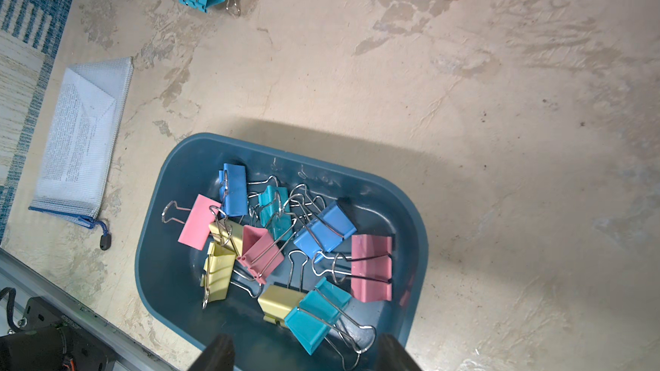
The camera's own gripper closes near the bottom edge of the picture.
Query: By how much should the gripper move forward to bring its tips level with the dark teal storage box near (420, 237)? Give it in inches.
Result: The gripper's remaining advance to be level with the dark teal storage box near (420, 237) is 3.0 inches.
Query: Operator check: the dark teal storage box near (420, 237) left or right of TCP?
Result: To line up with the dark teal storage box near (420, 237), the gripper must shift right.
